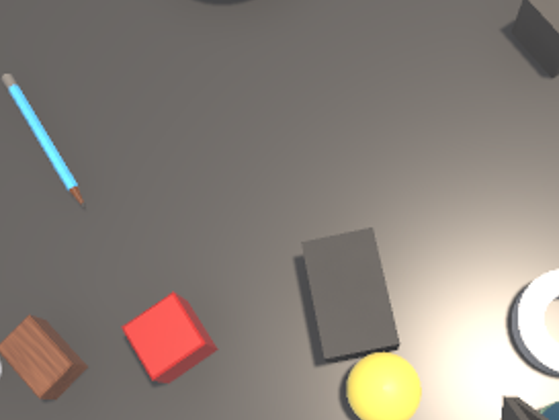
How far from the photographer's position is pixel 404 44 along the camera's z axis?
1.608ft

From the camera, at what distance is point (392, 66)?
48.6 centimetres

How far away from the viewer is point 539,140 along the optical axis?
0.458 m

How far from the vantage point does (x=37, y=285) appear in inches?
18.59

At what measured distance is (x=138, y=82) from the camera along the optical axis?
0.508 metres

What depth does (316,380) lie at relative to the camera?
43.1 cm

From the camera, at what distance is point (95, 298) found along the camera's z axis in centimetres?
46.5

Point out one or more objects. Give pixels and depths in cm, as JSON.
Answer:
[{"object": "block", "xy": [351, 296], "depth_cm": 40.8}, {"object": "ball", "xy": [383, 390], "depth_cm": 38.3}]
